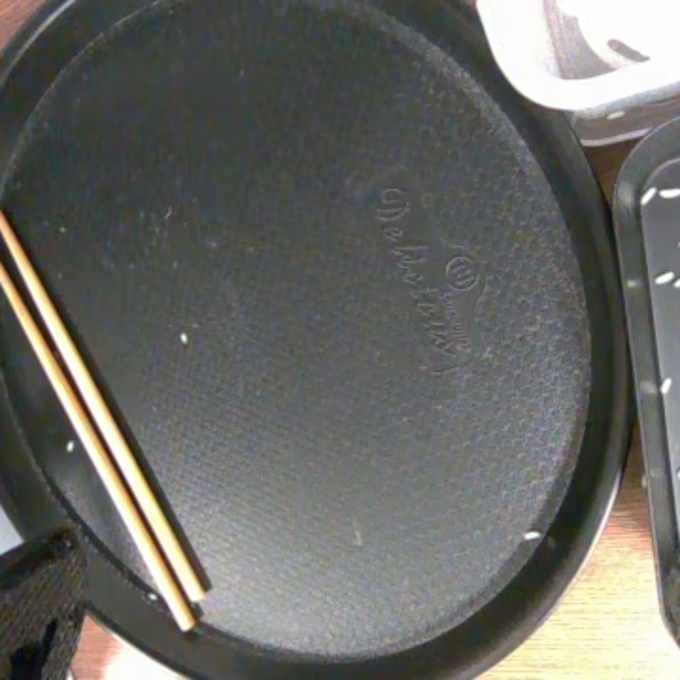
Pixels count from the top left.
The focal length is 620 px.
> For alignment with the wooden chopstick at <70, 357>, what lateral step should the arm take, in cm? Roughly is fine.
Left by 17 centimeters.
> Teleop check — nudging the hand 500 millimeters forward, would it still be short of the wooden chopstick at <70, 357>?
Nope.
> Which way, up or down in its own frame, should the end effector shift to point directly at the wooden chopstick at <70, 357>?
Down.
